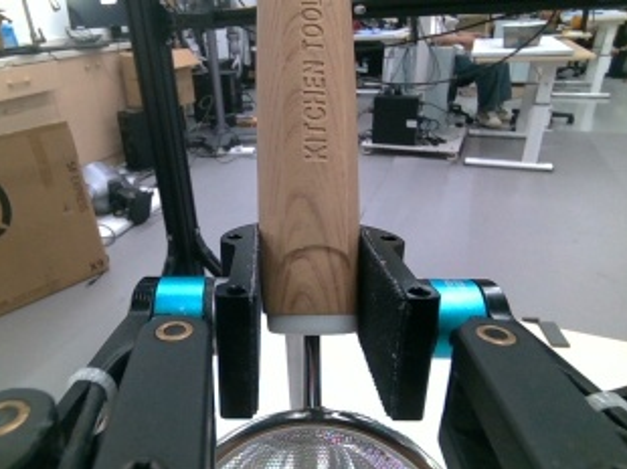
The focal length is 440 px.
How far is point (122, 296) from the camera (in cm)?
174.2
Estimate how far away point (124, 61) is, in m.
2.957
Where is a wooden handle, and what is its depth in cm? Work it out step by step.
Position in the image: (304, 41)
Endpoints: (260, 167), (357, 165)
Size in the image = √((357 - 260)² + (167 - 165)²) = 97 px
Physical size ≈ 2.3 cm
Depth = focal length · physical size / size in the image = 440 · 2.3 / 97 = 10.4 cm
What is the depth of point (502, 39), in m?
3.076
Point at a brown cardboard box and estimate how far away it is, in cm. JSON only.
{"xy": [1, 182], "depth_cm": 152.3}
